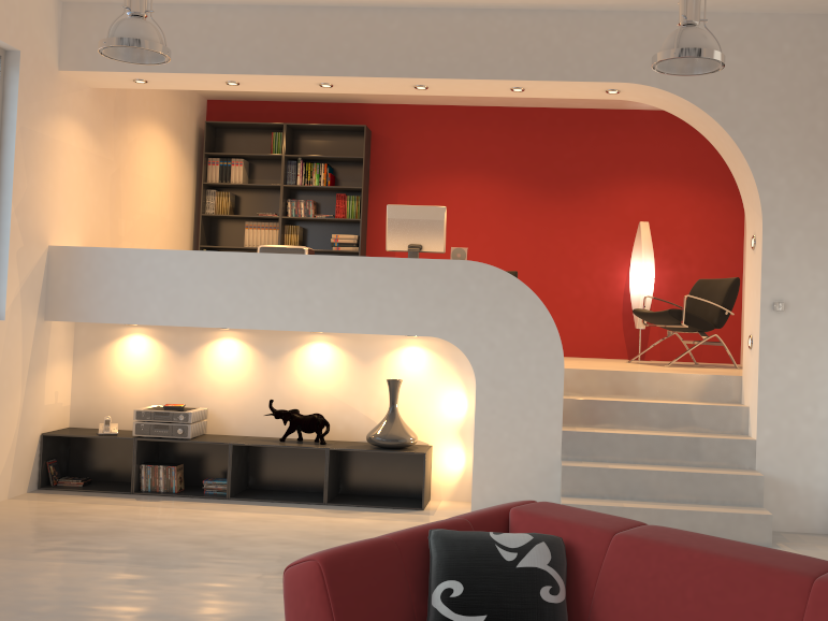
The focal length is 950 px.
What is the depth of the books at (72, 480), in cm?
694.8
